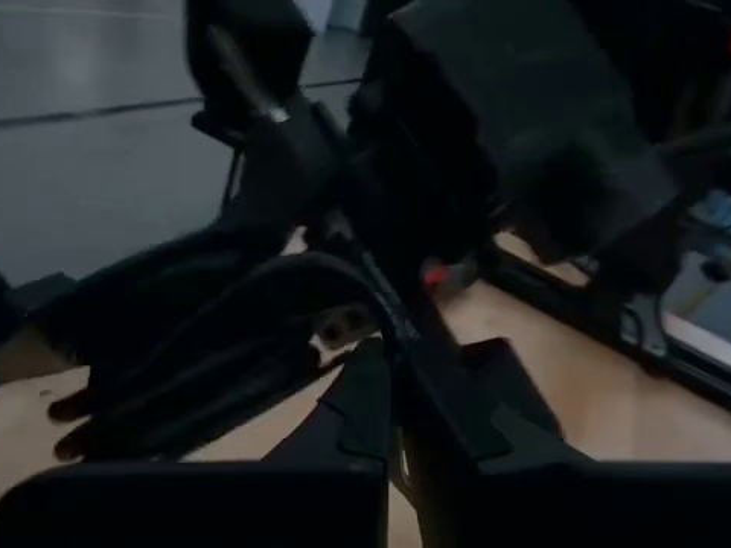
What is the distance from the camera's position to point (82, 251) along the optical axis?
1519 millimetres

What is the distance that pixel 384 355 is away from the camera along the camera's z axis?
9.4 cm

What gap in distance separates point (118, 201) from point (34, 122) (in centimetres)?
68.9

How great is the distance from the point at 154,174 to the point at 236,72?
6.842 feet

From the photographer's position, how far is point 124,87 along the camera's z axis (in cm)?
265.4

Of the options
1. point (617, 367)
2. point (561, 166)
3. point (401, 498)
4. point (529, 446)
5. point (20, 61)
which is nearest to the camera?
point (529, 446)

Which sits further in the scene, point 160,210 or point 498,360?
point 160,210

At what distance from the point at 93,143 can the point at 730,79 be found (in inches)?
92.19

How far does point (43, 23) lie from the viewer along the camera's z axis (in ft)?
10.022

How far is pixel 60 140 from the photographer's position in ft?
6.604

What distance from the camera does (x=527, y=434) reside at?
0.065 metres

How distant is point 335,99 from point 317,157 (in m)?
3.504

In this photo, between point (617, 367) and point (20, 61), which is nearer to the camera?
point (617, 367)

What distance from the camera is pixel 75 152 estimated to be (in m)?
1.976

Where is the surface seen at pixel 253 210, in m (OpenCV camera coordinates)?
(-0.032, -0.018, 0.140)

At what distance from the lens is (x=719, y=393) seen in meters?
0.565

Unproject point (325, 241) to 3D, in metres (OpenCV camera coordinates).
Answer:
(-0.012, -0.010, 0.149)

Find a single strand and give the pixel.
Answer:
[401,315]
